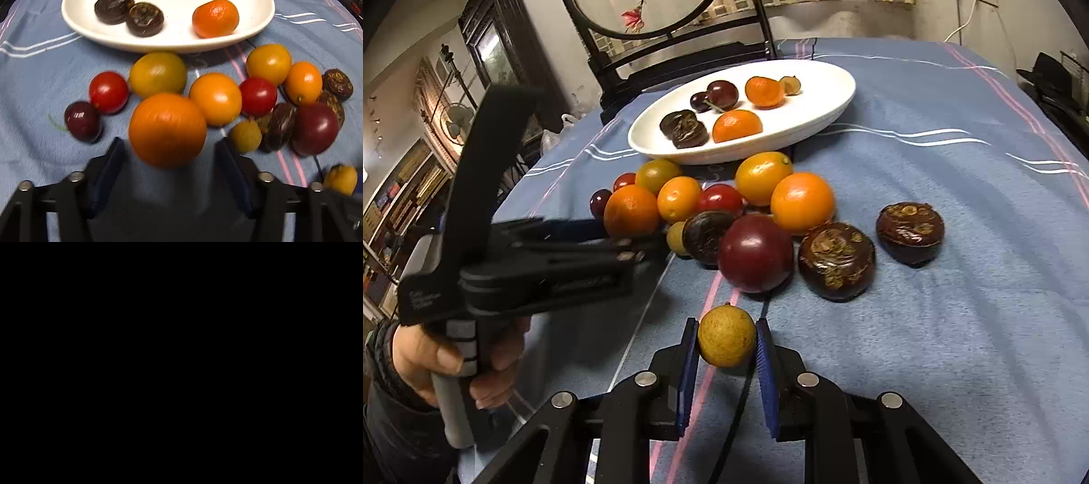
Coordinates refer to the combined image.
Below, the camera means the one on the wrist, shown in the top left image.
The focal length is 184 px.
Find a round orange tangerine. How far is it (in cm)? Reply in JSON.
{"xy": [167, 129], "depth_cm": 9.2}
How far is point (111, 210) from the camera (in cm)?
9.5
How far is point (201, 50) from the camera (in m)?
0.138
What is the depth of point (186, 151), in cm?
9.4
